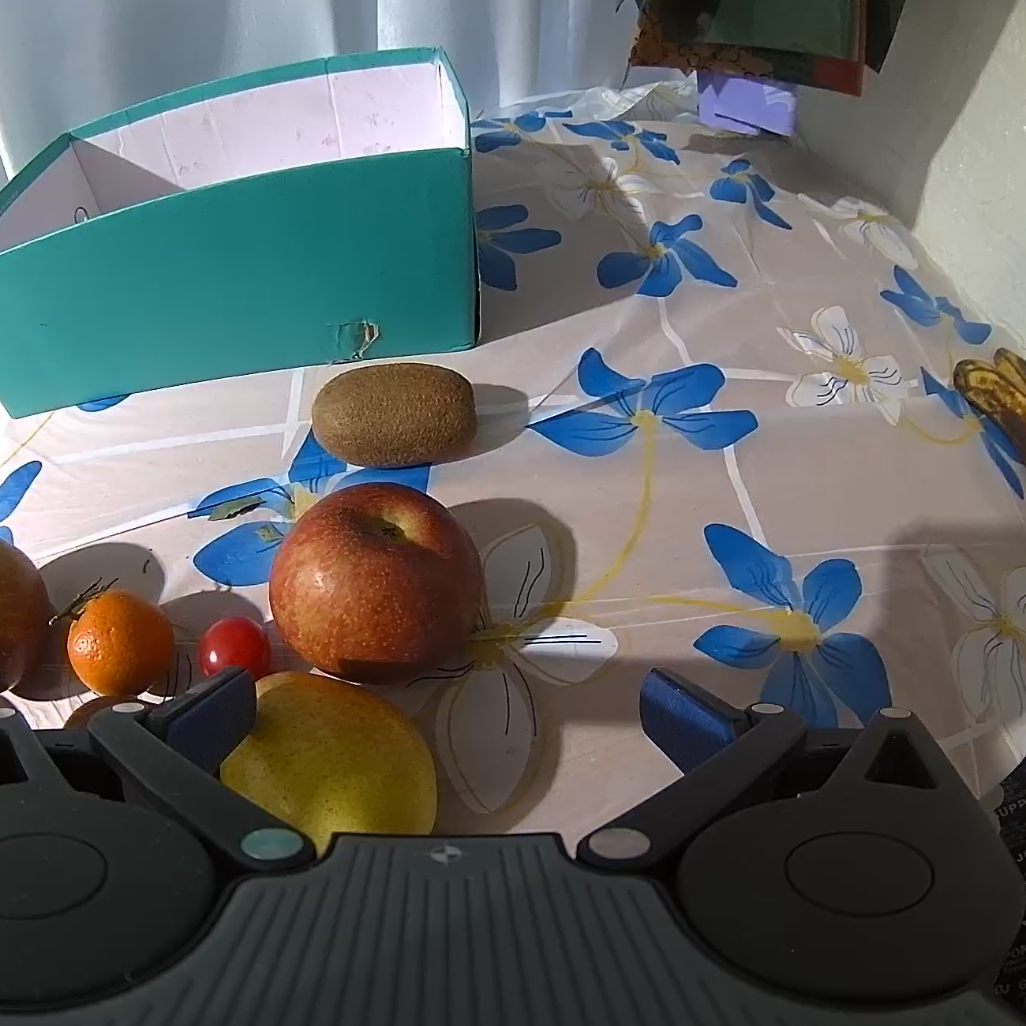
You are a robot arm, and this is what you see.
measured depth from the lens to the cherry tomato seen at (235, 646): 0.190 m
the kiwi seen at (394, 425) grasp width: 0.042 m
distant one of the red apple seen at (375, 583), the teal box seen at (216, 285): the teal box
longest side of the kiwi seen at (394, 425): 0.066 m
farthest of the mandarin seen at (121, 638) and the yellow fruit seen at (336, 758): the mandarin
